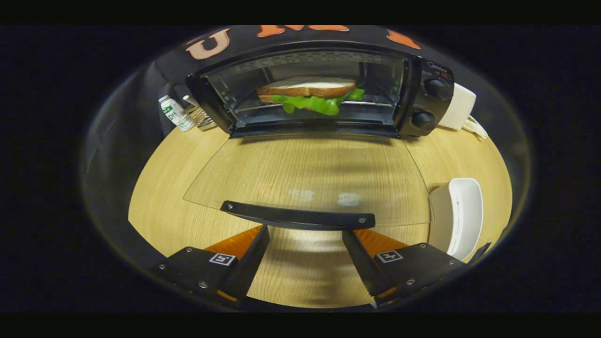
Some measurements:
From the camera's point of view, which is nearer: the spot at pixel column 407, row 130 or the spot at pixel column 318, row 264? Of the spot at pixel column 407, row 130 and the spot at pixel column 318, row 264, the one in front from the camera's view is the spot at pixel column 318, row 264.
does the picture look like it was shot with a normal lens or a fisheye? fisheye, with dark edges
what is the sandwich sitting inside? a black toaster oven
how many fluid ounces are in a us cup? 8 fluid ounces
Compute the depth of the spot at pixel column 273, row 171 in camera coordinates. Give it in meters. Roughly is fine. From the look of it, the spot at pixel column 273, row 171 is 0.21 meters from the camera.
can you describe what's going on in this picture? a two-fingered gripper is facing a black toaster oven with its glass door folded open over a wooden surface. there's a sandwich with green leaves inside the oven. a white container sits off to the right and a small white bottle is over on the left.
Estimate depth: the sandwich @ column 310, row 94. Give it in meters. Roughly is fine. The camera's distance to the sandwich @ column 310, row 94 comes out to 0.17 meters.
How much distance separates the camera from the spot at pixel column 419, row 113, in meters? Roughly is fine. From the lens, the spot at pixel column 419, row 113 is about 0.14 meters away.
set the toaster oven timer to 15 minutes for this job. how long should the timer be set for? 15 minutes
